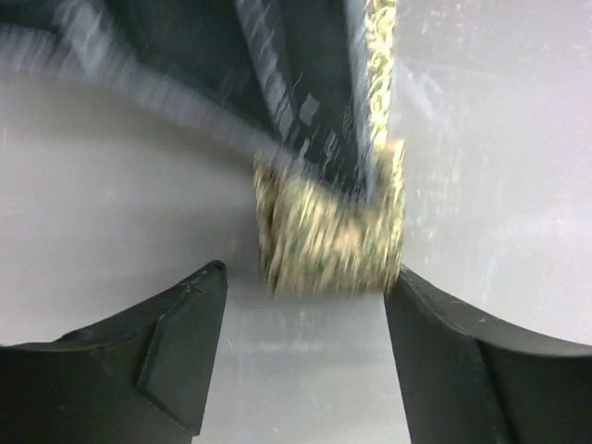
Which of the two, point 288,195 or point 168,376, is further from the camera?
point 288,195

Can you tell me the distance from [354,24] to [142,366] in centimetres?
9.4

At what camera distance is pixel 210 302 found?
4.99 inches

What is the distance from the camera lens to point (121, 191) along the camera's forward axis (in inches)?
5.68

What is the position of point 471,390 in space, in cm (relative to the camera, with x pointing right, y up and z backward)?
(3.3, -3.3, -7.0)

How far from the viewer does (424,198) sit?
151mm

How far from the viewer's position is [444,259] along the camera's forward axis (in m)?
0.158

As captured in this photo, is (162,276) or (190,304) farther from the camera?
(162,276)

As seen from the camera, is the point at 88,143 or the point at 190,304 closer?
the point at 190,304

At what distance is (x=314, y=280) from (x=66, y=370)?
0.257 feet

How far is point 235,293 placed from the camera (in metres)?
0.156

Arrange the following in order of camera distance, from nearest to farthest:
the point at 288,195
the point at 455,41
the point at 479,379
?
the point at 479,379 < the point at 288,195 < the point at 455,41

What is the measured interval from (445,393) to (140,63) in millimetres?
107

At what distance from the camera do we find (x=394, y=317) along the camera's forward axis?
0.426ft

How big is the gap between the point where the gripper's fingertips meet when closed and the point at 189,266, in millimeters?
48

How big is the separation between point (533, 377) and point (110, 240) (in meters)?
0.149

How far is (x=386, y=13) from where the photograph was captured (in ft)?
0.417

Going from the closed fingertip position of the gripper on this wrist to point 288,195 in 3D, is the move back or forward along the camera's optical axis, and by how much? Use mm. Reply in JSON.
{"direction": "back", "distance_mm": 36}

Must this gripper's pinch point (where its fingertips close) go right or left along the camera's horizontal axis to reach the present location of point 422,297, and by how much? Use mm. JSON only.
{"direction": "right", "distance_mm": 33}

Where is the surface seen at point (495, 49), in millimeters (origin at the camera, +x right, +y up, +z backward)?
(76, 67, -139)

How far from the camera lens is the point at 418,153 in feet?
0.481

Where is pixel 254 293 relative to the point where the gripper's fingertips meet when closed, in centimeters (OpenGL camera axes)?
(-2.1, -1.2, -0.8)

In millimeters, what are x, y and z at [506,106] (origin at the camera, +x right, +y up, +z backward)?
(83, 47, -144)

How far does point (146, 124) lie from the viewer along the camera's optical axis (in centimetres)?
13.9

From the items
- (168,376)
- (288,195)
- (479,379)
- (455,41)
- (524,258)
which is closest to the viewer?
(479,379)

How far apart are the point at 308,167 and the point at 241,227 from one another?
51 mm

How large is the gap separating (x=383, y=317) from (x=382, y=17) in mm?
121
